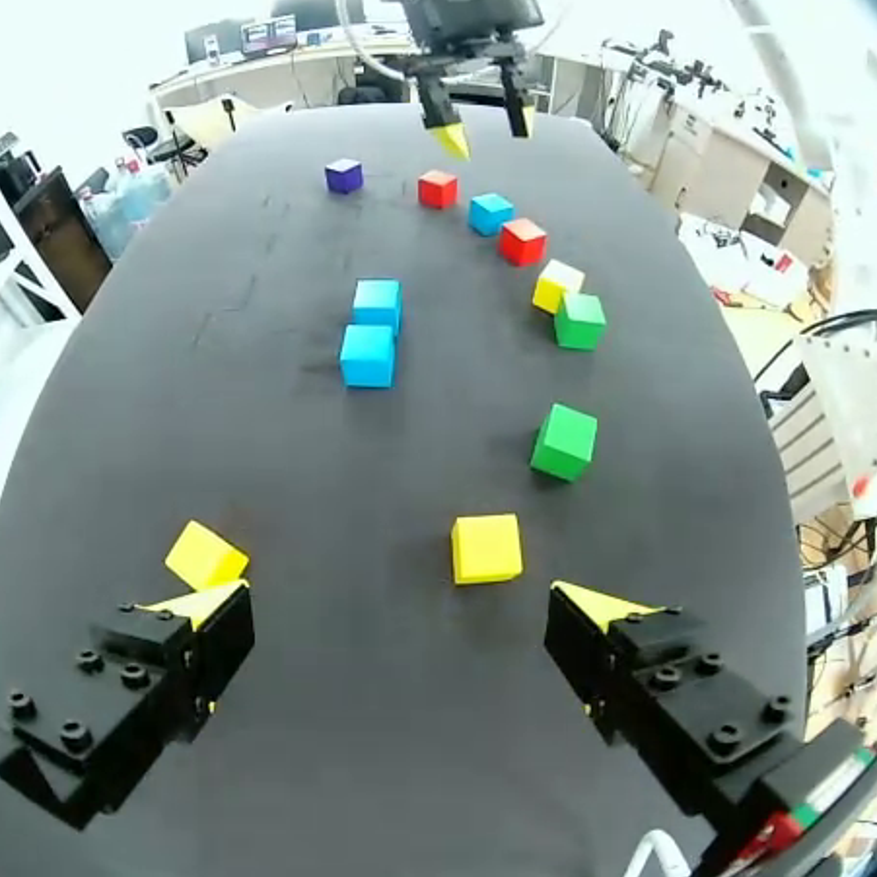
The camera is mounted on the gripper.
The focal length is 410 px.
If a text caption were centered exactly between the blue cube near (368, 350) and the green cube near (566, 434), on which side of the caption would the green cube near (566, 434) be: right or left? Right.
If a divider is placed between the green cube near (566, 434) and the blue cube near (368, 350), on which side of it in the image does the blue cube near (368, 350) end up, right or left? Left.
